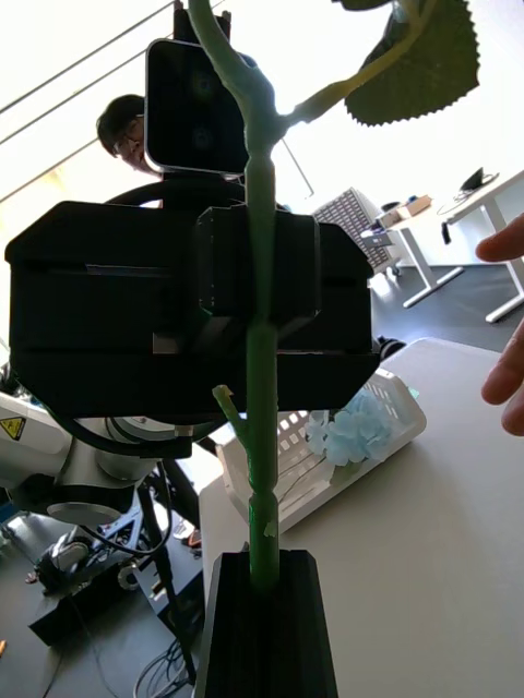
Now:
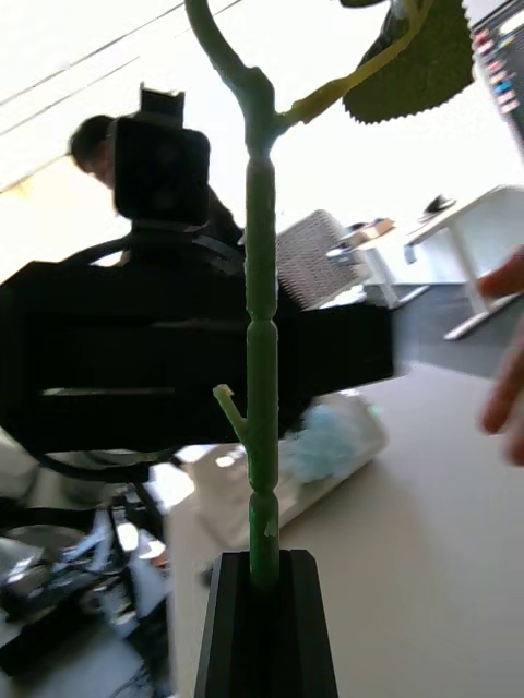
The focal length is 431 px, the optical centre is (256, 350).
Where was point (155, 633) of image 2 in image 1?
[190, 609]
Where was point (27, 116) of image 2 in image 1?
[58, 102]
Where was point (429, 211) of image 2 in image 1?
[467, 187]
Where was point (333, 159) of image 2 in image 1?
[365, 136]
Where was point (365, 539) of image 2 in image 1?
[402, 524]
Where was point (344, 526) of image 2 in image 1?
[380, 510]
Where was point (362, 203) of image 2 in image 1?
[396, 181]
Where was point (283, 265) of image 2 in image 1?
hidden
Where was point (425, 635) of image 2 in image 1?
[468, 626]
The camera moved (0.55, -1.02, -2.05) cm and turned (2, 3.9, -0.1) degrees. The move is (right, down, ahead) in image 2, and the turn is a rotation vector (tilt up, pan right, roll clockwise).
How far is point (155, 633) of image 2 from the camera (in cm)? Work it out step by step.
Match in image 1: (190, 609)
Lens distortion: small
Corrected for the turn = (190, 609) rotated by (-2, -3.9, 0.1) degrees = (157, 633)
Disparity in x = 157 - 155 = 2 px, too small to triangulate
Depth: about 175.5 cm
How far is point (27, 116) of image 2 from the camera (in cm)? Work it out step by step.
Match in image 1: (58, 102)
Lens distortion: small
Corrected for the turn = (58, 102) rotated by (-2, -3.9, 0.1) degrees = (26, 113)
Disparity in y = 113 - 116 = -3 px, too small to triangulate
Depth: about 353.0 cm
